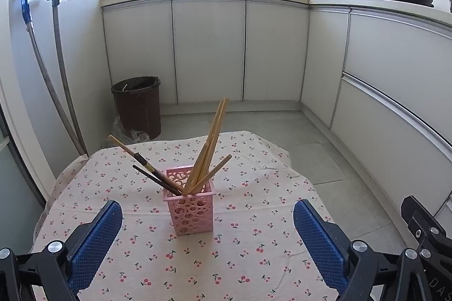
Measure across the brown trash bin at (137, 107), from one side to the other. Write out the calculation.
Actual size ≈ 22.8 cm
Edge pixels: (115, 107), (160, 107)
Apparent size = 160 − 115 = 45 px
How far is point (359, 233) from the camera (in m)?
0.565
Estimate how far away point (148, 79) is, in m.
1.108
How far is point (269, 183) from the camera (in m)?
0.451
